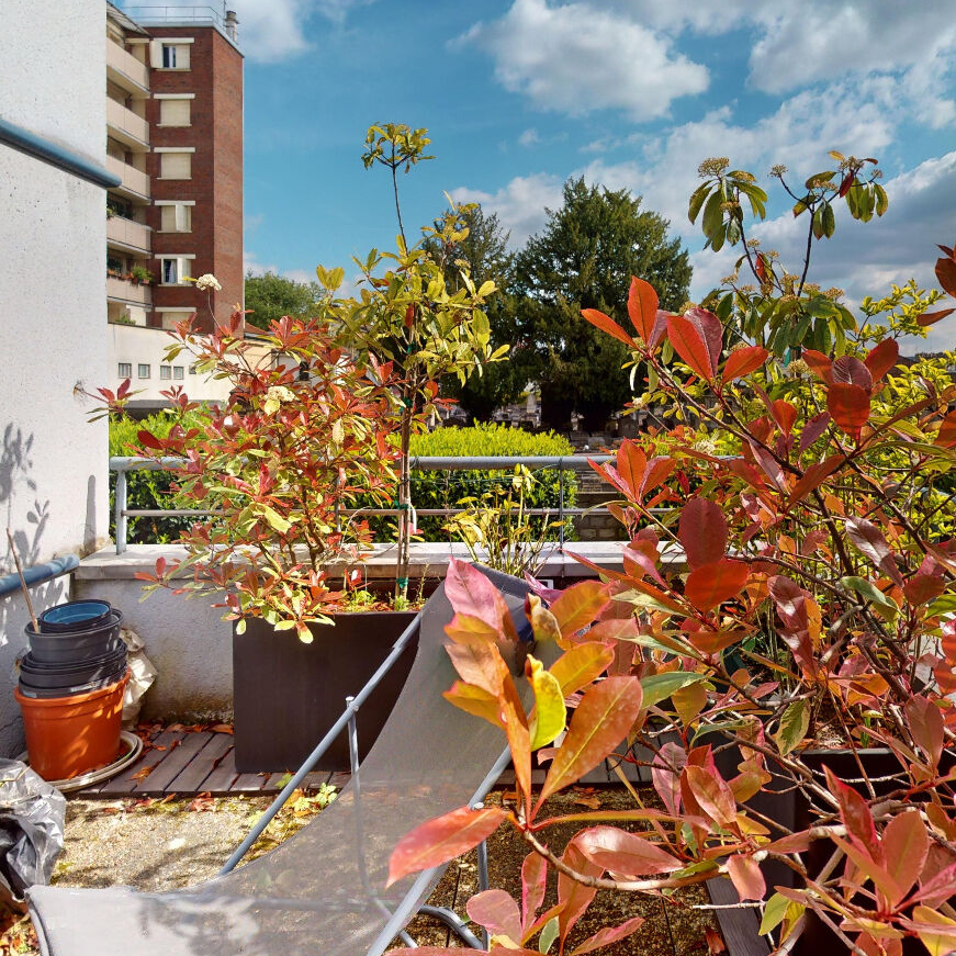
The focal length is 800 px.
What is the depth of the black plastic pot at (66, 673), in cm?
281.8
